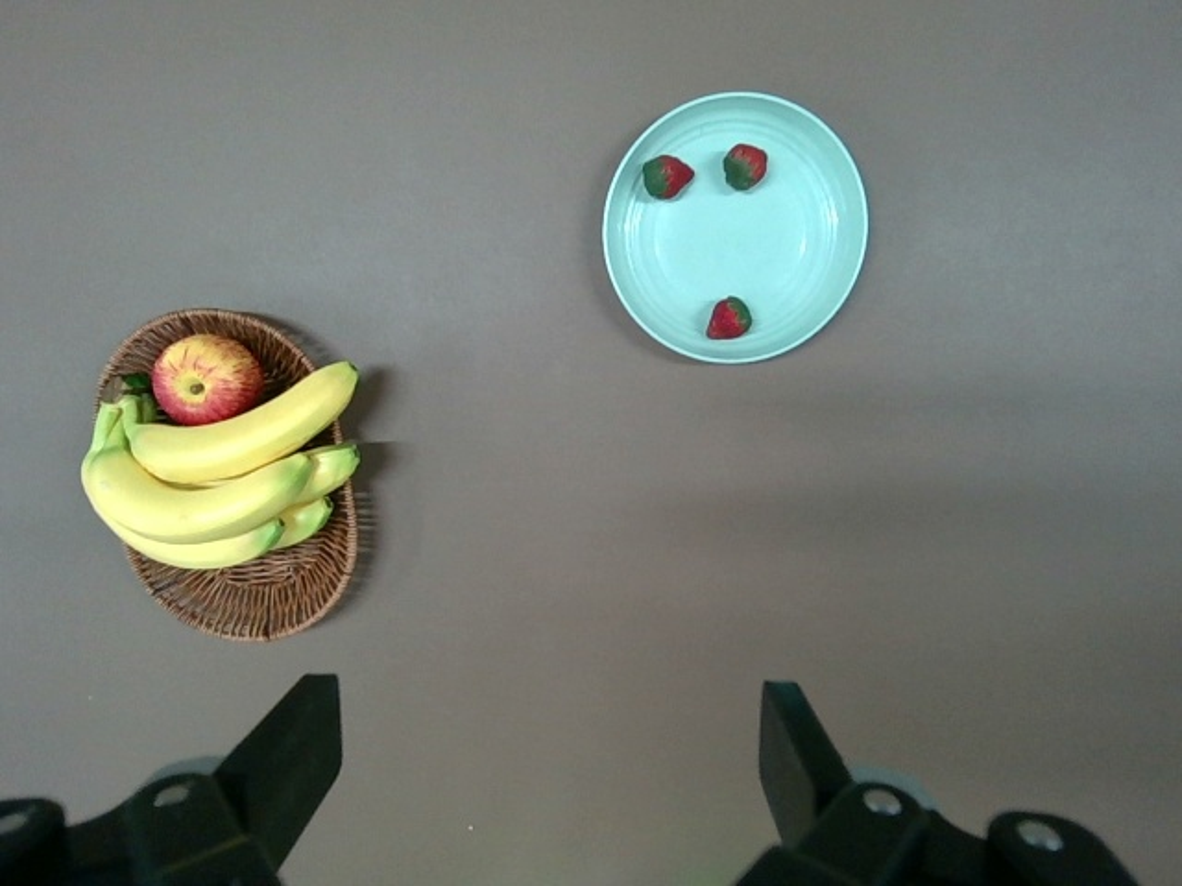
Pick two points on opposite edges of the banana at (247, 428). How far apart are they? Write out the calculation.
Real size ≈ 15.9 cm
Edge pixels: (134, 454), (346, 406)
Apparent size = sqrt((346 - 134)^2 + (454 - 406)^2) = 217 px
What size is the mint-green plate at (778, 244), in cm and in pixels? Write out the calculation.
Real size ≈ 19.8 cm
Edge pixels: (735, 93), (735, 362)
Apparent size = 362 - 93 = 269 px
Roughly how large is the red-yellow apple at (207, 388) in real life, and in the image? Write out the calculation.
Real size ≈ 6.6 cm
Edge pixels: (207, 335), (207, 423)
Apparent size = 423 - 335 = 88 px
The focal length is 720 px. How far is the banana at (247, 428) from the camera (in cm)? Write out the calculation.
Depth = focal length * real size / apparent size = 720 * 15.9 / 217 = 52.8 cm
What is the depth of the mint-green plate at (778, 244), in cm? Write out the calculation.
Depth = focal length * real size / apparent size = 720 * 19.8 / 269 = 53.0 cm
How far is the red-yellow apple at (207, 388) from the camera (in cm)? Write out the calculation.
Depth = focal length * real size / apparent size = 720 * 6.6 / 88 = 54.0 cm
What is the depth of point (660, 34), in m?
0.540
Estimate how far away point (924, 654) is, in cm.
61.3
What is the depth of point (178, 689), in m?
0.651
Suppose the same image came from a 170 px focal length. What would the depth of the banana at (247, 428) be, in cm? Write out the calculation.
Depth = focal length * real size / apparent size = 170 * 15.9 / 217 = 12.5 cm
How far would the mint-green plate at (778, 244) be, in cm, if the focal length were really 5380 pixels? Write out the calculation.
Depth = focal length * real size / apparent size = 5380 * 19.8 / 269 = 396.0 cm
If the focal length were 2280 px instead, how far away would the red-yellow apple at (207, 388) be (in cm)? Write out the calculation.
Depth = focal length * real size / apparent size = 2280 * 6.6 / 88 = 171.0 cm
